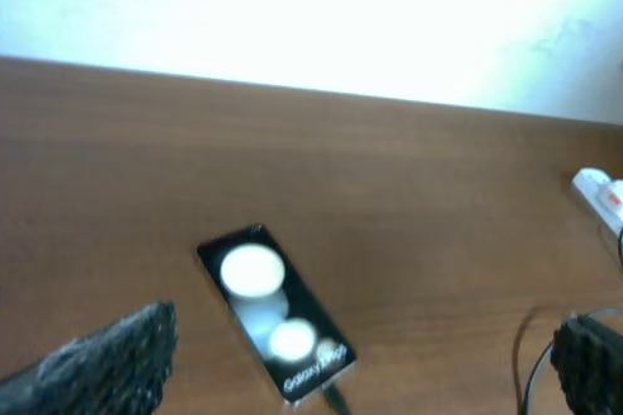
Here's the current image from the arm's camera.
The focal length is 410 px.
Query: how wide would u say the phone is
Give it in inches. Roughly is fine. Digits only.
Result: 3
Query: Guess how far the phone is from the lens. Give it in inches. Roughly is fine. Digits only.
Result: 13
